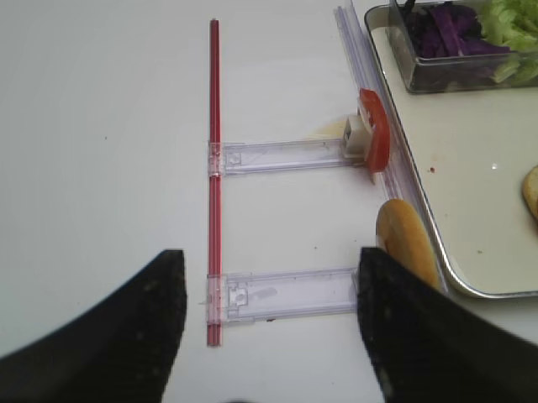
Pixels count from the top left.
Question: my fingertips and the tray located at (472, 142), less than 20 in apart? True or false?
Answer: true

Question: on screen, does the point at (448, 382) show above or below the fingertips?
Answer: below

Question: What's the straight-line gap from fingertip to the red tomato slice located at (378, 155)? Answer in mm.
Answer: 260 mm

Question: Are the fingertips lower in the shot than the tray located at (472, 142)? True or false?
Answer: true

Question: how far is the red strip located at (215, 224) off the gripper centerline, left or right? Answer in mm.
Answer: 48 mm left

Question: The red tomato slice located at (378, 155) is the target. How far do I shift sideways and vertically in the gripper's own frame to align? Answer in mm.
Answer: 96 mm right / 40 mm down

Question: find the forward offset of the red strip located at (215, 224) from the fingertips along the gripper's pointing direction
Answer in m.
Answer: 0.228 m

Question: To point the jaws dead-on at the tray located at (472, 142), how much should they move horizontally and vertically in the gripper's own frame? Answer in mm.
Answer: 204 mm right / 45 mm down

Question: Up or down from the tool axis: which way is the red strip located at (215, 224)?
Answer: down

